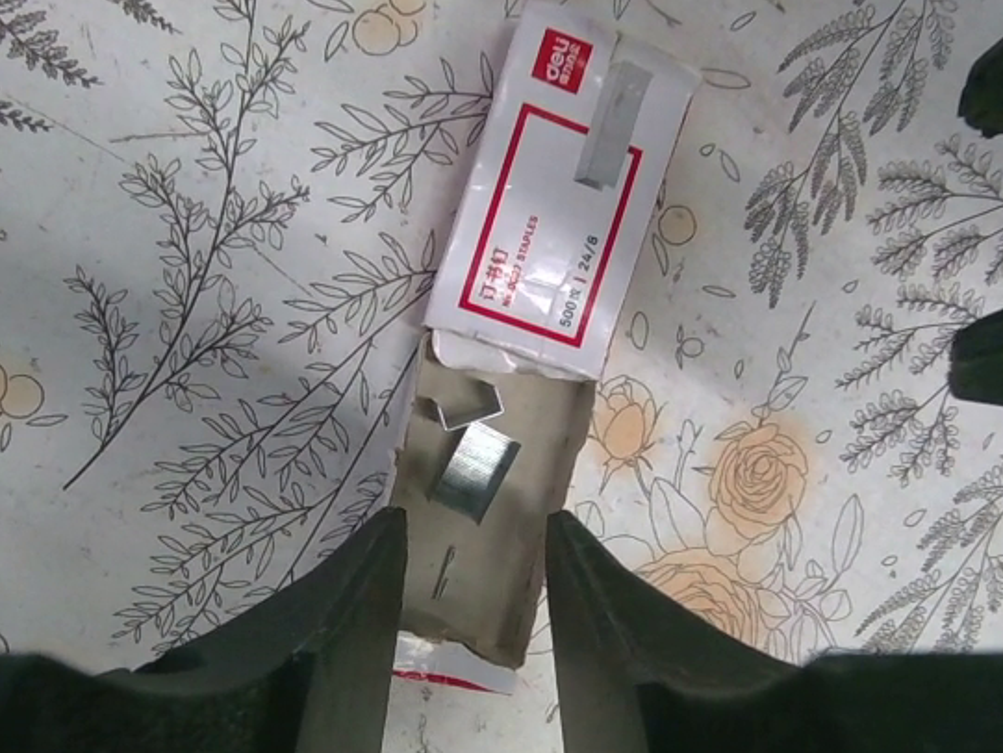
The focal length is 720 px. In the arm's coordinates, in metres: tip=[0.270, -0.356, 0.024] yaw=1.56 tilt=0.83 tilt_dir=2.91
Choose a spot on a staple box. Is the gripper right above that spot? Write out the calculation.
Staple box: pixel (545, 210)
Going straight down, the gripper lands at: (462, 513)
Error right in the image ≈ 0.015 m
Error up in the image ≈ 0.063 m
Image right, in the arm's axes = (cos(yaw), sin(yaw)) = (cos(1.56), sin(1.56)) = (0.011, 1.000)
Image up, in the arm's axes = (-sin(yaw), cos(yaw)) = (-1.000, 0.011)
Move = error right × image right + error up × image up = 0.015 × (0.011, 1.000) + 0.063 × (-1.000, 0.011) = (-0.063, 0.016) m
Goal = tip + move = (0.270, -0.356) + (-0.063, 0.016) = (0.207, -0.340) m
Distance to move = √((-0.063)² + 0.016²) = 0.065 m
Lined up (within 0.02 m)? 0.065 ≥ 0.02, so no
